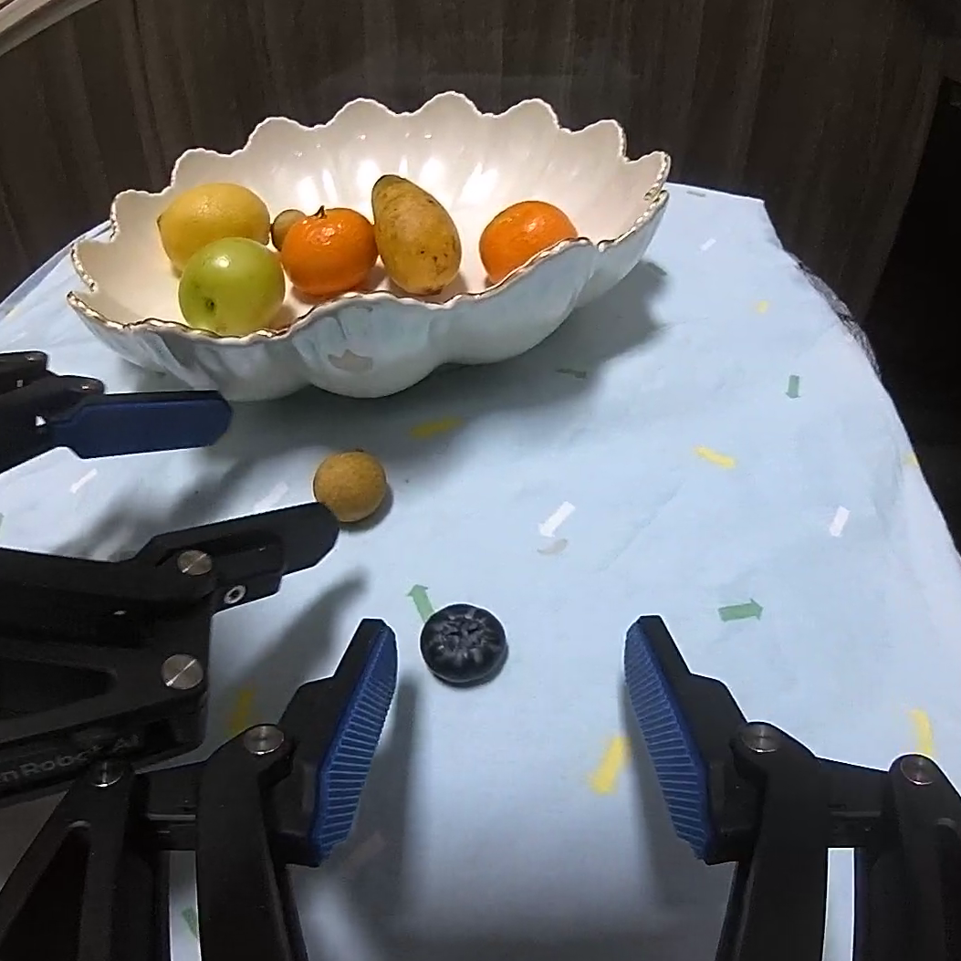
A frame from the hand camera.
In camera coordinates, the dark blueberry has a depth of 13.5 cm.
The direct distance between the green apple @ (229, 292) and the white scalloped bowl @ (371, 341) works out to 9.7 cm.
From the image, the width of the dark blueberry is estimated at 2.1 cm.
